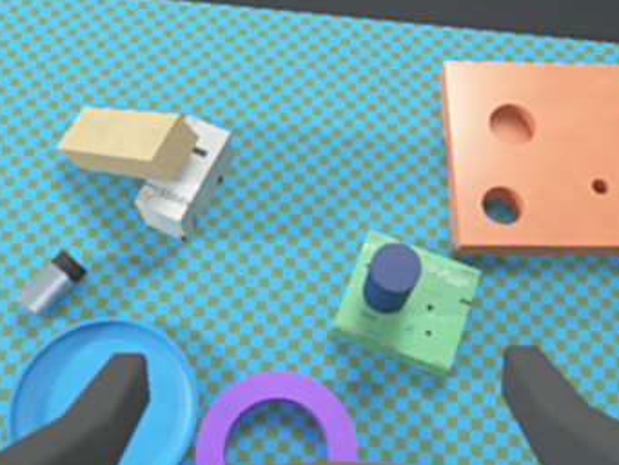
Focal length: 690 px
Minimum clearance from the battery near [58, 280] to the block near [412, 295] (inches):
7.8
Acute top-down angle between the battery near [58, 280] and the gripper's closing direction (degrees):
50
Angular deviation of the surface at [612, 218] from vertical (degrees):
90
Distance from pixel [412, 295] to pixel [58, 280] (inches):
10.7
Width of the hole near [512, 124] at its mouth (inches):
1.6
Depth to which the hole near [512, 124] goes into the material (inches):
0.7
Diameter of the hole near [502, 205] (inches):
1.4
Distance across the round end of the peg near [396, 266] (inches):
1.4
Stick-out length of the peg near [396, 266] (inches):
2.3
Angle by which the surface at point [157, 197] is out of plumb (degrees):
89
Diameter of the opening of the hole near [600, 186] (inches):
0.6
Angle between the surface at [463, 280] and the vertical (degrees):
90
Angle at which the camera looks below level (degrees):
68
